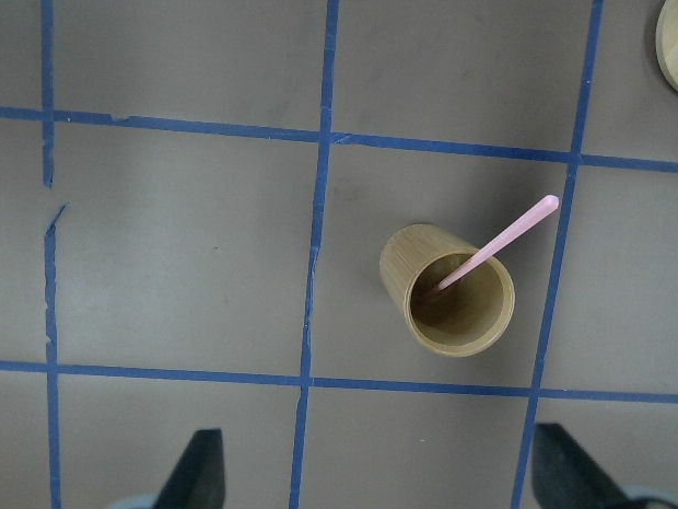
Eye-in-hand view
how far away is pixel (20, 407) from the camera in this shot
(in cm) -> 49.8
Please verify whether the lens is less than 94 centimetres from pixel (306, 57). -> Yep.
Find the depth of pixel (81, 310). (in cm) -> 48.2
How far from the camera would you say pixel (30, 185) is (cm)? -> 45.7
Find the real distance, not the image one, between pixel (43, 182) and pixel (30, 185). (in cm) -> 1.2
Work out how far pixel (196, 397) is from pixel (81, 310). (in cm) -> 13.8
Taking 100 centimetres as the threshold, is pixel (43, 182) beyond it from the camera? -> Nope.
